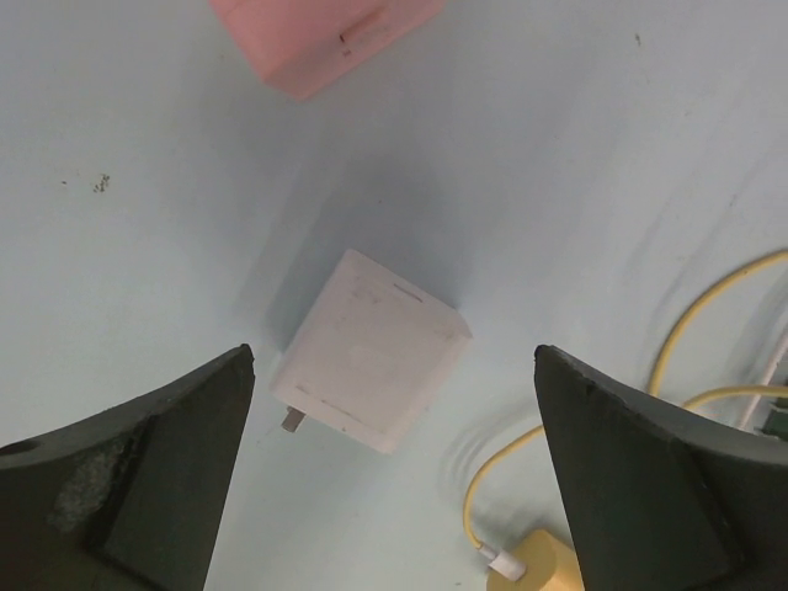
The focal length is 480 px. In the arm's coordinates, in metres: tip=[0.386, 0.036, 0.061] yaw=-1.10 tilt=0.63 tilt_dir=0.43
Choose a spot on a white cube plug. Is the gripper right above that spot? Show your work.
White cube plug: pixel (371, 351)
Spot straight below the gripper: (391, 338)
Offset right in the image ≈ -0.007 m
Offset up in the image ≈ -0.005 m
Image right, in the arm's axes = (cos(yaw), sin(yaw)) = (cos(-1.10), sin(-1.10)) = (0.454, -0.891)
Image up, in the arm's axes = (-sin(yaw), cos(yaw)) = (0.891, 0.454)
Move = offset right × image right + offset up × image up = -0.007 × (0.454, -0.891) + (-0.005) × (0.891, 0.454) = (-0.008, 0.004) m
New position = tip + move = (0.386, 0.036) + (-0.008, 0.004) = (0.378, 0.040) m
Length of the move = √((-0.008)² + 0.004²) = 0.009 m
Lined up (within 0.02 m)? 0.009 < 0.02, so yes
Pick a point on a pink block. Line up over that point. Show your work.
Pink block: pixel (326, 37)
Spot straight below the gripper: (391, 338)
Offset right in the image ≈ -0.015 m
Offset up in the image ≈ 0.086 m
Image right, in the arm's axes = (cos(yaw), sin(yaw)) = (cos(-1.10), sin(-1.10)) = (0.454, -0.891)
Image up, in the arm's axes = (-sin(yaw), cos(yaw)) = (0.891, 0.454)
Move = offset right × image right + offset up × image up = -0.015 × (0.454, -0.891) + 0.086 × (0.891, 0.454) = (0.070, 0.052) m
New position = tip + move = (0.386, 0.036) + (0.070, 0.052) = (0.456, 0.088) m
Length of the move = √(0.070² + 0.052²) = 0.087 m
Already lined up (within 0.02 m)? 0.087 ≥ 0.02, so no
